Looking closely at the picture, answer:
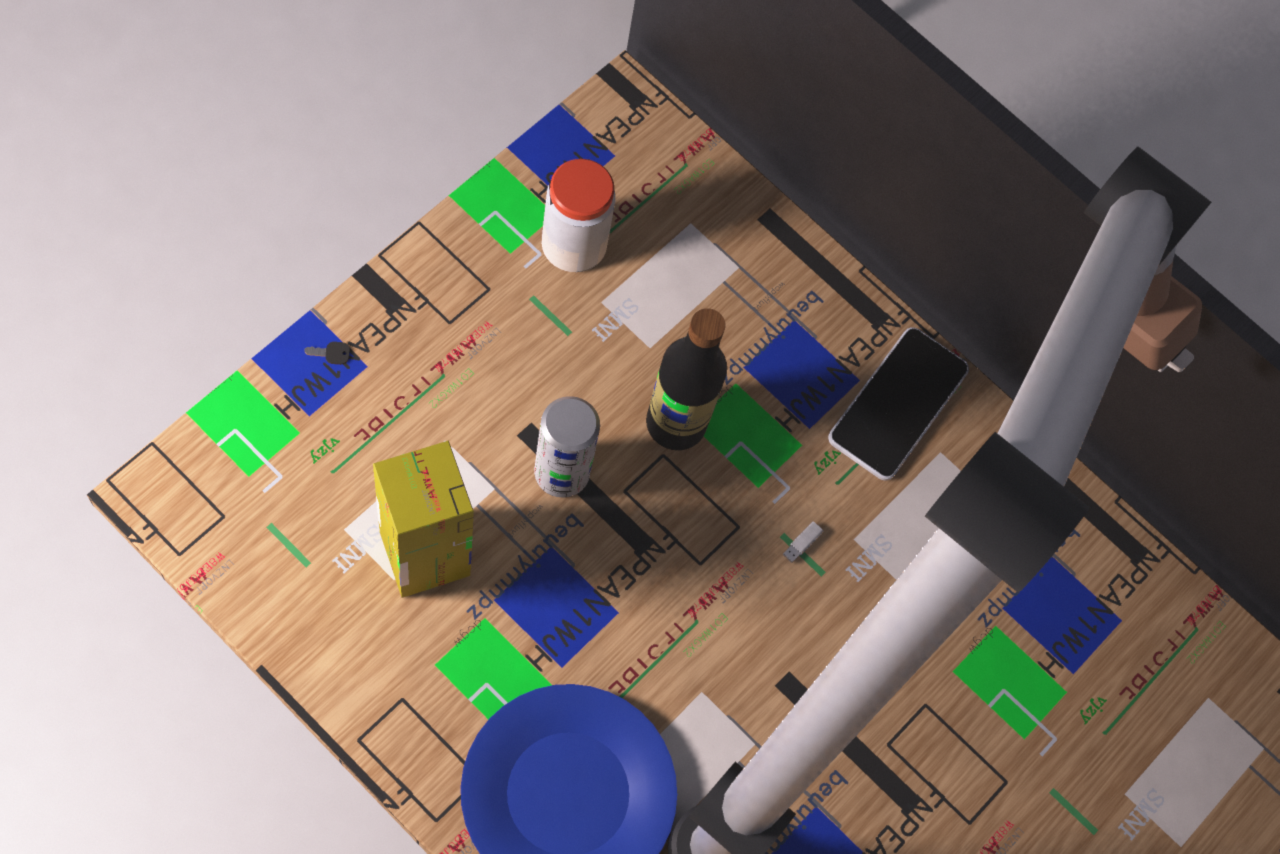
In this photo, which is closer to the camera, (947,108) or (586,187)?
(947,108)

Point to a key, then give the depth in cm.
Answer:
(331,352), 180.9 cm

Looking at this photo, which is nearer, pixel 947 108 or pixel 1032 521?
pixel 1032 521

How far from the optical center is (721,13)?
1813 millimetres

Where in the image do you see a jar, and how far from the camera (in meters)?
(578, 215), 1.756 meters

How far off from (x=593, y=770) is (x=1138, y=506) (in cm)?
61.2

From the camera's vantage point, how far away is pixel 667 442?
179.8 cm

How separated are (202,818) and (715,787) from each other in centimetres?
115.0

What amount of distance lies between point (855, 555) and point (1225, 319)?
422mm

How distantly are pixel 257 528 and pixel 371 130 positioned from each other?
1187 millimetres

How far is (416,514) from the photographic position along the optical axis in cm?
156.3

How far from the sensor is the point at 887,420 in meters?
1.837

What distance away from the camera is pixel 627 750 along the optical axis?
1.694m

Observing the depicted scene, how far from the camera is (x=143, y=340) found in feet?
8.674

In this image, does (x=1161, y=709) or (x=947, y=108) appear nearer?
(x=947, y=108)

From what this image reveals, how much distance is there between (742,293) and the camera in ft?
6.168

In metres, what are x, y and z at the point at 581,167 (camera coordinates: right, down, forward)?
(-0.055, -0.245, 1.772)

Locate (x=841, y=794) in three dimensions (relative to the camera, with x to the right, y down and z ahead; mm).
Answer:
(184, 335, 1707)

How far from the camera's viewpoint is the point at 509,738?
1.685 metres
